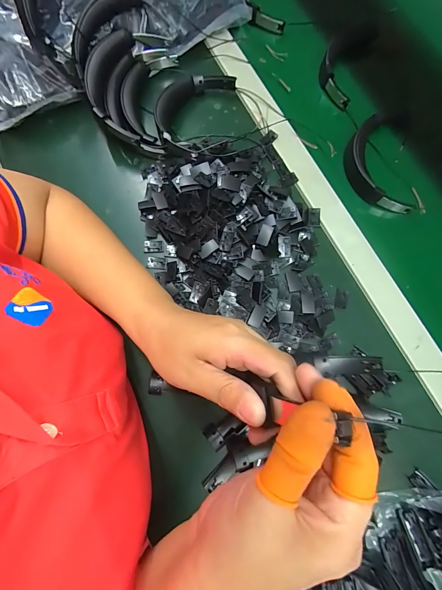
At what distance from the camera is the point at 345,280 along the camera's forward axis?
0.371 m

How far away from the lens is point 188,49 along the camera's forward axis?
1.418 feet

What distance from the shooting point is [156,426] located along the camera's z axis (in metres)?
0.325

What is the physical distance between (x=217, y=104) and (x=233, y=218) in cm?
19.7

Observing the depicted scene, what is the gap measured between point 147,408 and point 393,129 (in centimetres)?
50.6

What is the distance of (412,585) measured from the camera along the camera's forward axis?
0.283 metres

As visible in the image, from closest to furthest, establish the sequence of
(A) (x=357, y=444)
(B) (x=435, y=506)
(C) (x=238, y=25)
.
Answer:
(A) (x=357, y=444) < (B) (x=435, y=506) < (C) (x=238, y=25)

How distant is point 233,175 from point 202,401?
0.279m

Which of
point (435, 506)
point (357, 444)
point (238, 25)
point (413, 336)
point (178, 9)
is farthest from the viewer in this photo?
point (238, 25)

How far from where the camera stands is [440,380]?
0.336m

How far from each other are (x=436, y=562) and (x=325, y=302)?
28.1 cm

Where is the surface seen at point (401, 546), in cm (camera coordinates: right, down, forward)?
(18.6, 25.9, 29.9)

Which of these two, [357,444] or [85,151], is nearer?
[357,444]

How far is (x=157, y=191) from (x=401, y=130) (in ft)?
1.195

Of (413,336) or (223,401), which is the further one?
(413,336)

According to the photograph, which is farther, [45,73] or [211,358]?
[45,73]

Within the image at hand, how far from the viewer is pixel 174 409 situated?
1.094ft

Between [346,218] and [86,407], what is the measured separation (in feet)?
1.153

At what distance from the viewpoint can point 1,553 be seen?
13.9 cm

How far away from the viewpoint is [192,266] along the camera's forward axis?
14.12 inches

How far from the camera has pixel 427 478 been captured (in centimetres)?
31.0

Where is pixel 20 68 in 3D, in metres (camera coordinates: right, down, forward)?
(-0.250, -0.282, 0.361)

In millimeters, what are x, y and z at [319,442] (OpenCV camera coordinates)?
(47, 70, 138)
